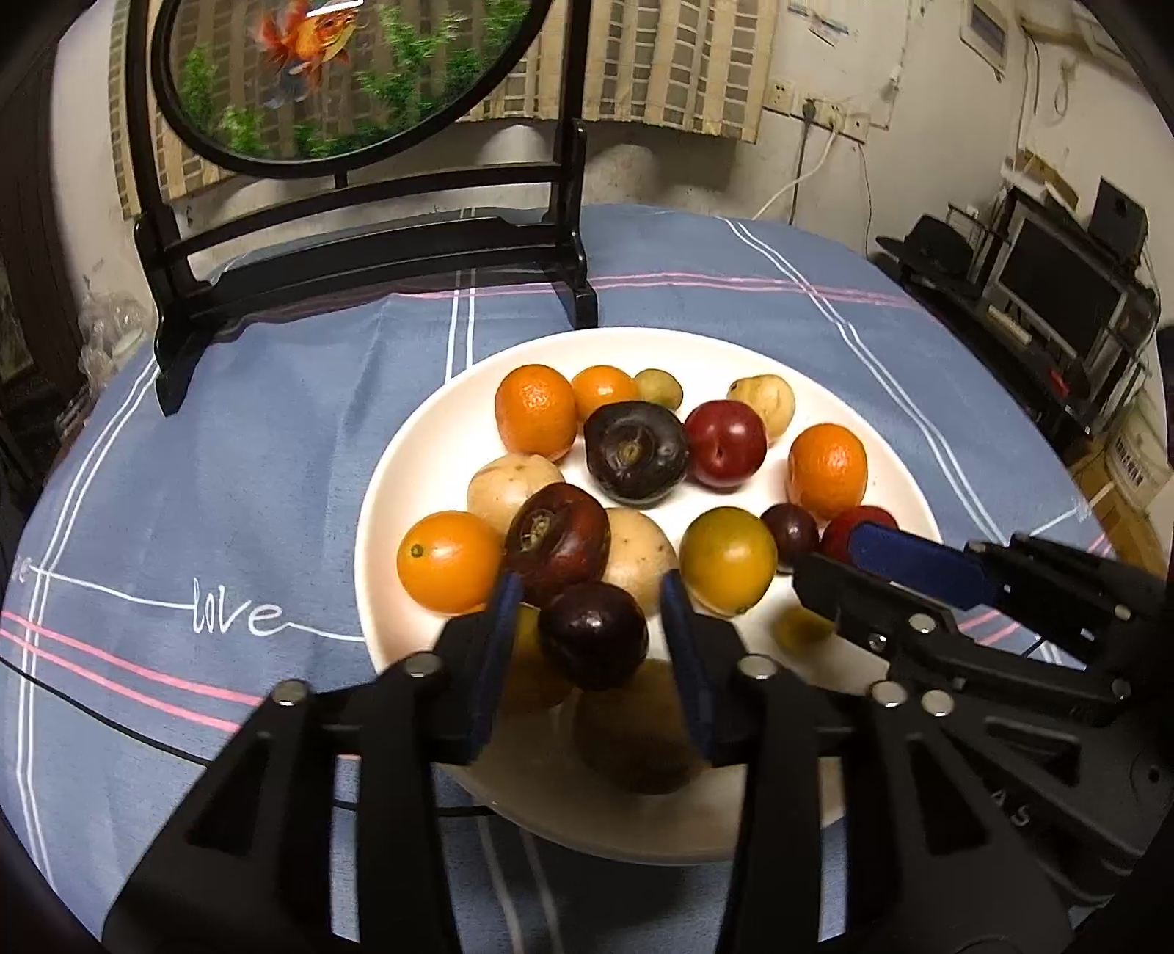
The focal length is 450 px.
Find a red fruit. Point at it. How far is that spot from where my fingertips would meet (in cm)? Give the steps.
Where the fingertips would meet: pixel (586, 583), depth ≈ 13.1 cm
Red fruit: pixel (727, 435), depth ≈ 19.0 cm
Forward = object depth − fingertip depth = 19.0 − 13.1 = 5.9 cm
Right of the fingertips ≈ 6.1 cm
Down from the fingertips ≈ -4.8 cm
Straight-line distance = √(forward² + right² + down²) = √(5.9² + 6.1² + (-4.8)²) = 9.7 cm
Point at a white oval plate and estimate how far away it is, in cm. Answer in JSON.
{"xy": [527, 773], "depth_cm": 11.2}
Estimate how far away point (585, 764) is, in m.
0.117
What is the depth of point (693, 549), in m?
0.156
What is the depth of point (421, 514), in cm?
17.5
